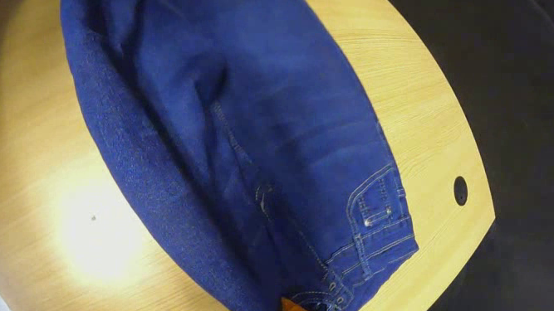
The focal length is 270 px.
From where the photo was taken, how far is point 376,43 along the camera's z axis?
36.7 centimetres

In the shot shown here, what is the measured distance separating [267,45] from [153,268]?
0.822 feet

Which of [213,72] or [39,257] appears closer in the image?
[39,257]

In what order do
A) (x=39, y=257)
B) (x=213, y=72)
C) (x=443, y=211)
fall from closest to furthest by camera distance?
(x=39, y=257) < (x=213, y=72) < (x=443, y=211)

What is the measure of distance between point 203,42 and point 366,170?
0.217 metres

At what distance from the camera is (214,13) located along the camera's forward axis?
234 mm

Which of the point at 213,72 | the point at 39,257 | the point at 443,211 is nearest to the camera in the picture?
the point at 39,257

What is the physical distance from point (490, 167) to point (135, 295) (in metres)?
0.601

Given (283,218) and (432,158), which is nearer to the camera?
(283,218)

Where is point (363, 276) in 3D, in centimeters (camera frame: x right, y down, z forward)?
(8.9, 13.4, 23.2)

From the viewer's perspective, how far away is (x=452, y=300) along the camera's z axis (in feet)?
1.487

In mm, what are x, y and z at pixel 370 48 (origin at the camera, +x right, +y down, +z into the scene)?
(137, -184, 352)

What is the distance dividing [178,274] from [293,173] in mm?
135

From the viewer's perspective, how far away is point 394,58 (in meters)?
0.376

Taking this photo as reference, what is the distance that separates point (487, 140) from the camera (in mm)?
397

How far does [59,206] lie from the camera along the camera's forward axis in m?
0.147

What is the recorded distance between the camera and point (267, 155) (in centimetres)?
22.8

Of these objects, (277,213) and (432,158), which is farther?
(432,158)

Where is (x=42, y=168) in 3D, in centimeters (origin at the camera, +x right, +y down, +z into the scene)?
(-17.9, 0.3, 14.7)

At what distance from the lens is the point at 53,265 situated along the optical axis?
0.130m

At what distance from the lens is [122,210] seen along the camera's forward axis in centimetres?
16.8

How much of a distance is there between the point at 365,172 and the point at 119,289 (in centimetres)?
26.0

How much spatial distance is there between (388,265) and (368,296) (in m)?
0.045
